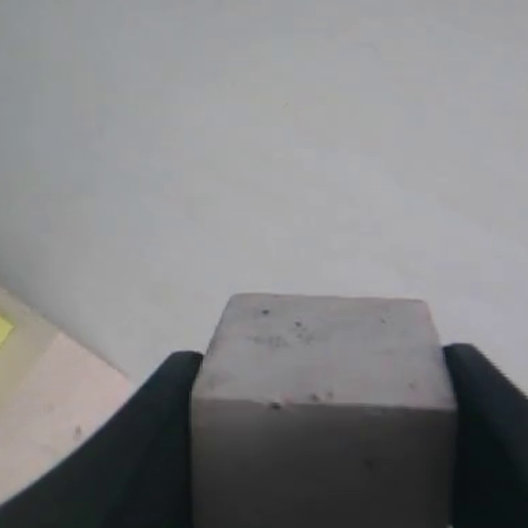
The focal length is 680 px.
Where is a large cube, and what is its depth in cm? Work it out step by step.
Location: (326, 408)
Endpoints: (192, 431), (454, 431)
Size in the image = 454 - 192 = 262 px
Real size ≈ 3.6 cm
Distance from the camera = focal length × real size / size in the image = 680 × 3.6 / 262 = 9.3 cm
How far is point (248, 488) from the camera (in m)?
0.096
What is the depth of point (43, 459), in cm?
28.9
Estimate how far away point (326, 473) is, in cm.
9.5
